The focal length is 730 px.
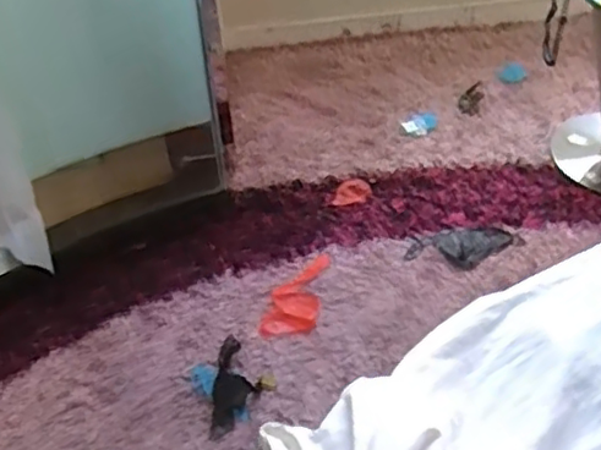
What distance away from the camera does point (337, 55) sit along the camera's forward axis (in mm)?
2491

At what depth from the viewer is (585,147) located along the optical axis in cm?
211.2

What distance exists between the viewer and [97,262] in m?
1.786

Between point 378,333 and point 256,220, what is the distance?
0.457 metres

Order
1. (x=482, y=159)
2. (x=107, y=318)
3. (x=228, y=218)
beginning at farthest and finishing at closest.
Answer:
(x=482, y=159) → (x=228, y=218) → (x=107, y=318)

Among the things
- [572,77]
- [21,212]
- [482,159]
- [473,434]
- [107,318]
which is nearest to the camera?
[473,434]

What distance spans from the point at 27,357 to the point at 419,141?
1214 mm

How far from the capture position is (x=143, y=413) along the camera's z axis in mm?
1503

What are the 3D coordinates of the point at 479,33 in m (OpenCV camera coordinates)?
(0.628, -0.673, 2.565)

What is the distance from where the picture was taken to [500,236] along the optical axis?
1.832 meters

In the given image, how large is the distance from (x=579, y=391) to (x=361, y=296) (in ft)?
2.914

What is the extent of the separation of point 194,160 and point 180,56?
33.0 centimetres

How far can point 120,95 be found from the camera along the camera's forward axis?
1.707m

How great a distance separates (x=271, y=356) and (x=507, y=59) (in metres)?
1.416

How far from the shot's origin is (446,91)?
7.718 feet

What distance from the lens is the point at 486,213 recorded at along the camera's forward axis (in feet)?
6.260

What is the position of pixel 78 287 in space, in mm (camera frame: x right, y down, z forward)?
(-531, 151, 1743)

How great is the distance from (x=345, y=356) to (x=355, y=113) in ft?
3.047

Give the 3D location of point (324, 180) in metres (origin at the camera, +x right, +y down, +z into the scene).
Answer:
(0.068, -0.124, 2.026)

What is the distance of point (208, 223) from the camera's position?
73.42 inches

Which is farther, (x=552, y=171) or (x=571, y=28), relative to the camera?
(x=571, y=28)

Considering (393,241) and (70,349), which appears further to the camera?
(393,241)

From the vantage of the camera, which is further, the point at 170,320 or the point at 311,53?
the point at 311,53
